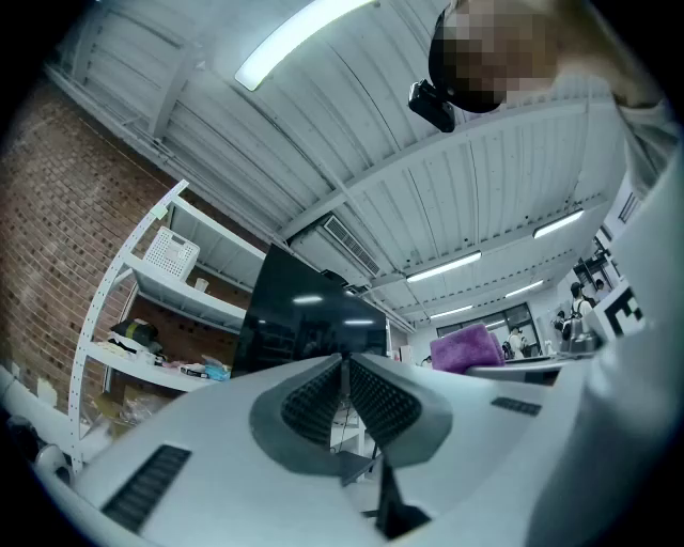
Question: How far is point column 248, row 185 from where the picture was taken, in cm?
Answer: 157.7 cm.

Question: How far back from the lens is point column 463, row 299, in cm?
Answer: 359.1 cm.

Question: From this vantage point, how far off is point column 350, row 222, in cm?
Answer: 206.0 cm.

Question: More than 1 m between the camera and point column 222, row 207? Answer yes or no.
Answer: Yes.

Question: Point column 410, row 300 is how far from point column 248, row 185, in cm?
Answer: 405.7 cm.

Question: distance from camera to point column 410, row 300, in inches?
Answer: 154.7 in.

